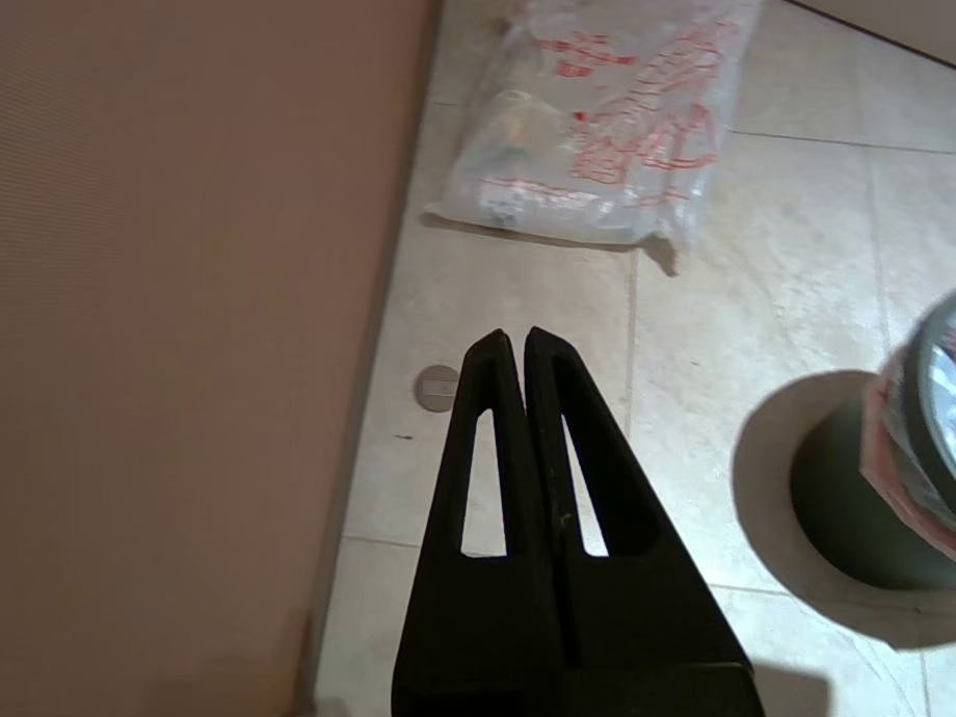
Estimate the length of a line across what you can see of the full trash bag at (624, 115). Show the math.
Real span ≈ 32.3 cm
Edge pixels: (480, 76), (721, 142)
Span in pixels = √((721 − 480)² + (142 − 76)²) = 250 px
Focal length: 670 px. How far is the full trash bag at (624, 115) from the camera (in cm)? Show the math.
Distance = focal length × real span ÷ span in pixels = 670 × 32.3 ÷ 250 = 86.6 cm
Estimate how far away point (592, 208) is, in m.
0.806
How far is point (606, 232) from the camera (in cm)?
81.6
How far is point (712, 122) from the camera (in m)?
0.775
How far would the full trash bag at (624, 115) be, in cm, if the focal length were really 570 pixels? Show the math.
Distance = focal length × real span ÷ span in pixels = 570 × 32.3 ÷ 250 = 73.6 cm
